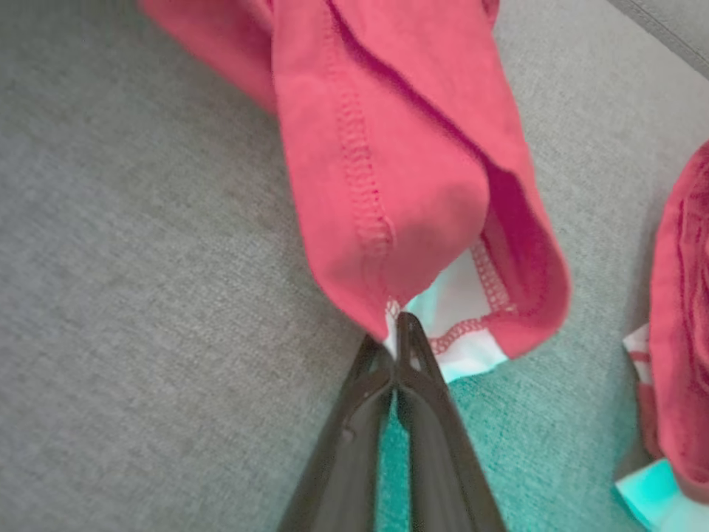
- In terms of distance to the camera, which is greater: the spot at pixel (581, 86) or the spot at pixel (181, 216)?
- The spot at pixel (581, 86).
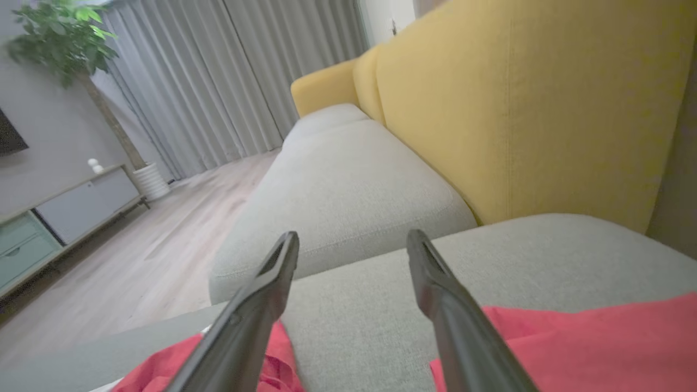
- In terms of distance to the camera, which is greater: the spot at pixel (453, 326) or the spot at pixel (414, 173)?
- The spot at pixel (414, 173).
